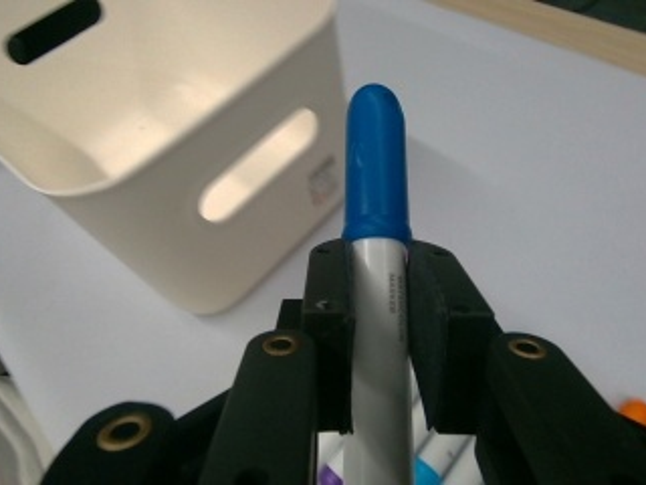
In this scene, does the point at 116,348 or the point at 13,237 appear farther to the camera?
the point at 13,237

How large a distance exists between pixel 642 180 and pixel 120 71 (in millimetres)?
438

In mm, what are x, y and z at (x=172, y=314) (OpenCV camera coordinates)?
(-105, 50, 310)

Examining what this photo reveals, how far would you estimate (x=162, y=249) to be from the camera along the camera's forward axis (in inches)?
8.74

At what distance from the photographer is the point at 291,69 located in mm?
212

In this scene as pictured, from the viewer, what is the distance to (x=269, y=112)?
218mm

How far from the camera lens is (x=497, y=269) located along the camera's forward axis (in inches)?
11.34

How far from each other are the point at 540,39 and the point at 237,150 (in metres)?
0.362

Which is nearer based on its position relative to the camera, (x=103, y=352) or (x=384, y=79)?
(x=103, y=352)

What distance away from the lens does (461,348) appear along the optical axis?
0.069m

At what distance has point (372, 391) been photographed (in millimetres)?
84

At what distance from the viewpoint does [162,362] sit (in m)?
0.292

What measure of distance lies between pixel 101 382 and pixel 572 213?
1.113ft

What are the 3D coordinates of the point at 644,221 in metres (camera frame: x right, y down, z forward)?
(0.218, -0.014, 0.289)

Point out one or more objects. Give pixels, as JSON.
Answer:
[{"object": "marker", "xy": [376, 170]}]

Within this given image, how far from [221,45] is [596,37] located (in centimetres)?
35.1

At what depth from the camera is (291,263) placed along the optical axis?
316mm

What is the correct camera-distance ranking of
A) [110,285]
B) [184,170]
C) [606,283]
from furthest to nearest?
1. [110,285]
2. [606,283]
3. [184,170]
